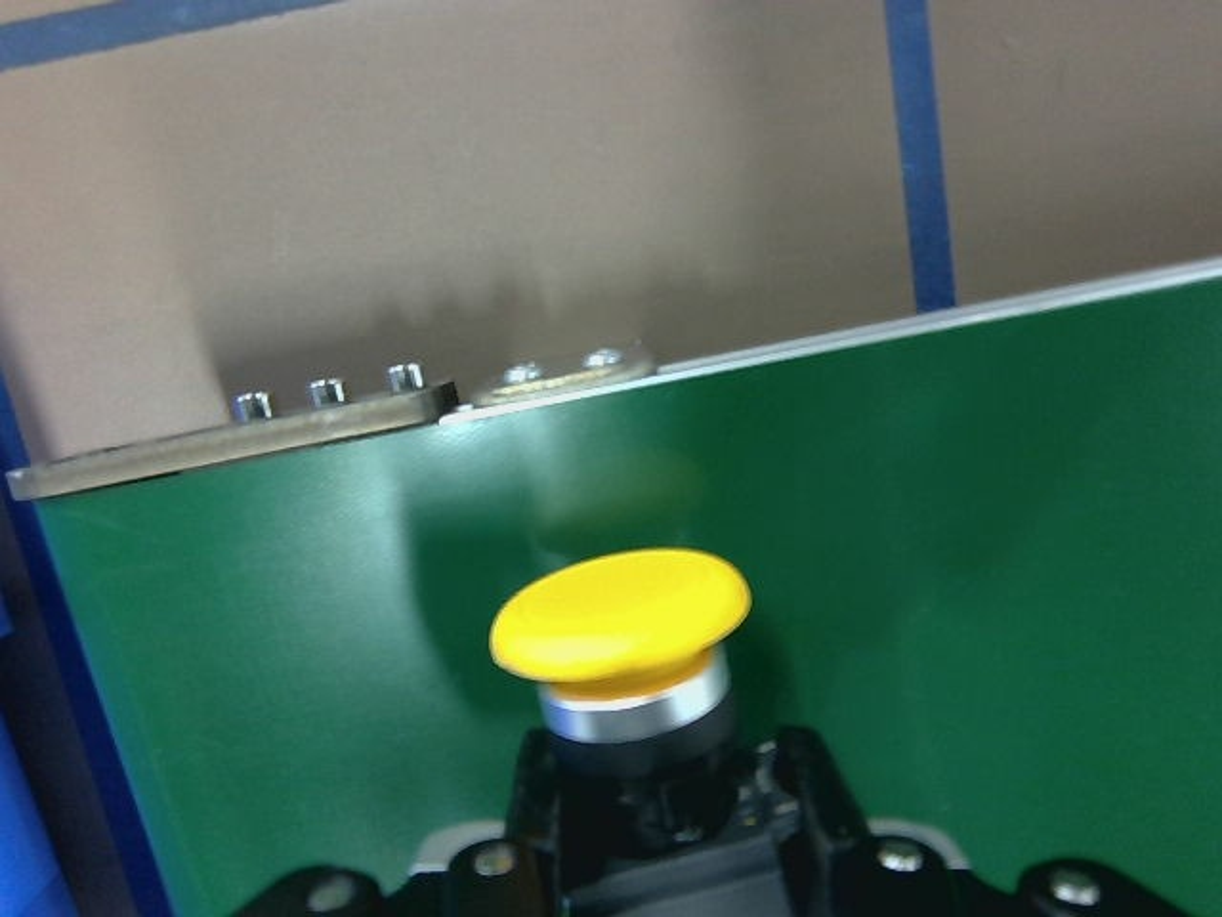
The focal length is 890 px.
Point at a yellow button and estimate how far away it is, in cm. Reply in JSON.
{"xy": [617, 621], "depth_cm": 13.5}
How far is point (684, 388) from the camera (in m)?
0.157
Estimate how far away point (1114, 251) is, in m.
0.218
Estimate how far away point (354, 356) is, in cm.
22.4
